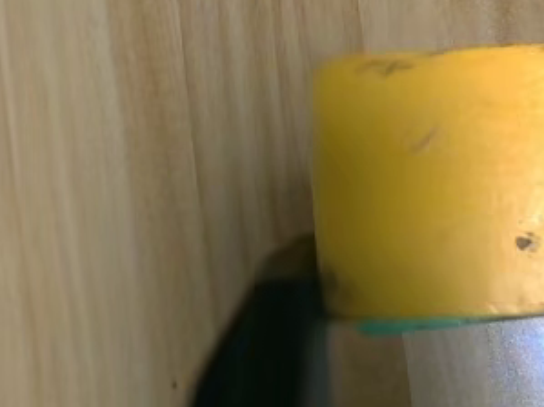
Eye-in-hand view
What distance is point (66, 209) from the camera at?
~24.6 cm.

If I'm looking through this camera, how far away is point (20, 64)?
~25.0 cm.

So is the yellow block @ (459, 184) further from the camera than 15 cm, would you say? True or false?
False.

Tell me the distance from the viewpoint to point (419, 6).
~22.7 cm.

